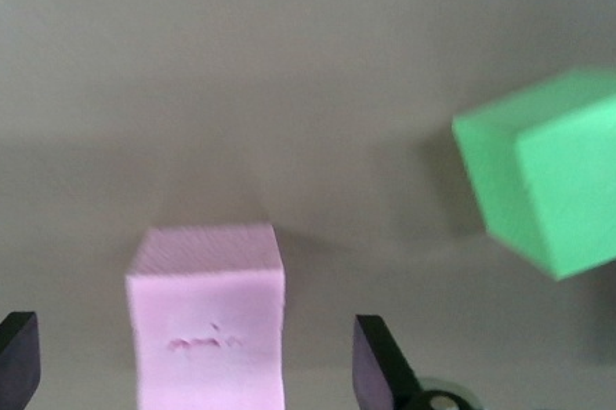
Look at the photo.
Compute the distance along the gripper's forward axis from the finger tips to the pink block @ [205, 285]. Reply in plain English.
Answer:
The forward offset of the pink block @ [205, 285] from the gripper's fingertips along the approach axis is 1.6 in.
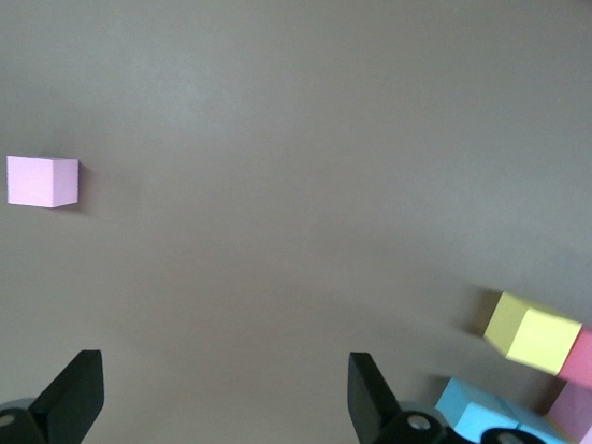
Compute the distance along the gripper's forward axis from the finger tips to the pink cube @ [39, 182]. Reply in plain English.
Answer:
The forward offset of the pink cube @ [39, 182] from the gripper's fingertips along the approach axis is 14.0 in.
